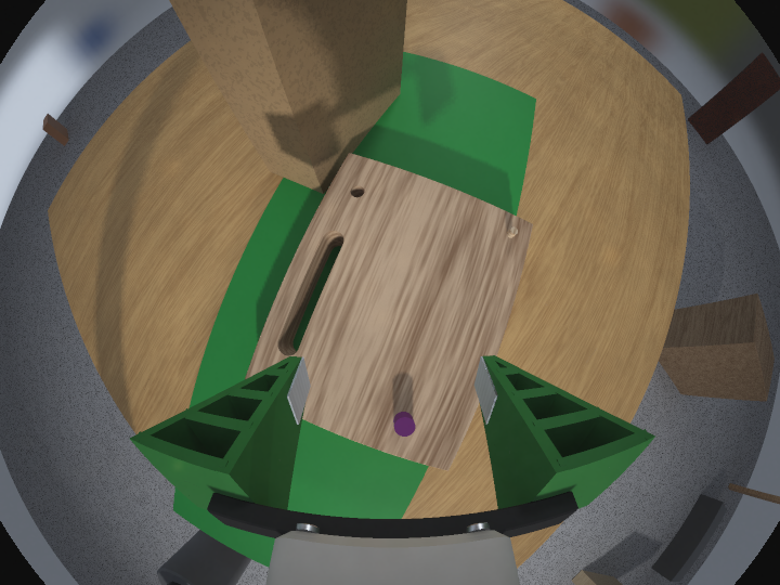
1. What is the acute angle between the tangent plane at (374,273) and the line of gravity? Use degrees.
90
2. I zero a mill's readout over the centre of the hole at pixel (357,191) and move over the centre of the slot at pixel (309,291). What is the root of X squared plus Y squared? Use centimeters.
8
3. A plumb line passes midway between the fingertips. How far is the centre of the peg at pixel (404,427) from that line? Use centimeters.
4
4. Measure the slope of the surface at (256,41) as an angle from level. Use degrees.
90
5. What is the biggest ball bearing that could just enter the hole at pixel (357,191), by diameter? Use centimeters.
1
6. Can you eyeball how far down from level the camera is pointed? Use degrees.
81
